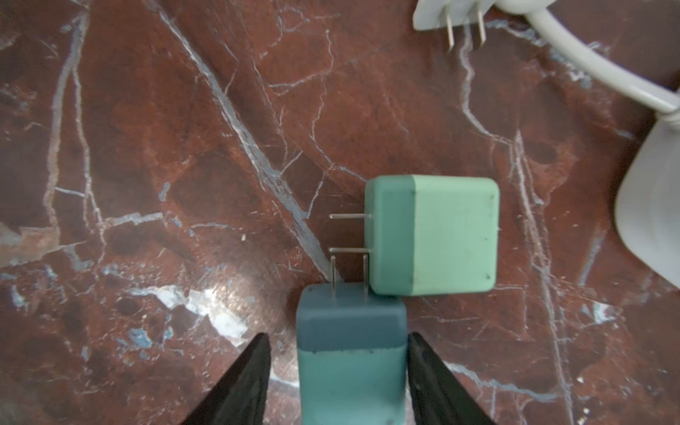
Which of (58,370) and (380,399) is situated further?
(58,370)

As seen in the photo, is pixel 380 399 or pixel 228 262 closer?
pixel 380 399

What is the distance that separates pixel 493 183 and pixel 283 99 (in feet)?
0.298

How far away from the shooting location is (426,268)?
8.5 centimetres

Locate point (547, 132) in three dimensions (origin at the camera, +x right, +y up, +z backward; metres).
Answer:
(0.096, 0.034, -0.110)

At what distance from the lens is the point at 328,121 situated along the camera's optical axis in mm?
107

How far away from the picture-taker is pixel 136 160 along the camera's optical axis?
0.347 ft

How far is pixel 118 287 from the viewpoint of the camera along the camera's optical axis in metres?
0.109

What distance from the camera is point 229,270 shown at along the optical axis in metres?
0.110

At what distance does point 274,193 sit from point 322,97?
0.150ft

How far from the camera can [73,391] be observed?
111 mm

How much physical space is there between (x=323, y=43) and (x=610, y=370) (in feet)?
0.660

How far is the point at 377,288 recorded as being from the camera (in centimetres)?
8.8

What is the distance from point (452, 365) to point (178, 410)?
0.132 metres

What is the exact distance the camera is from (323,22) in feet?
0.342

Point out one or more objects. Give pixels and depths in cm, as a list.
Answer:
- teal plug (351, 367): 8.7 cm
- green plug (441, 236): 8.5 cm

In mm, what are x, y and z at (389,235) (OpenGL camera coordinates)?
(18, -8, -85)
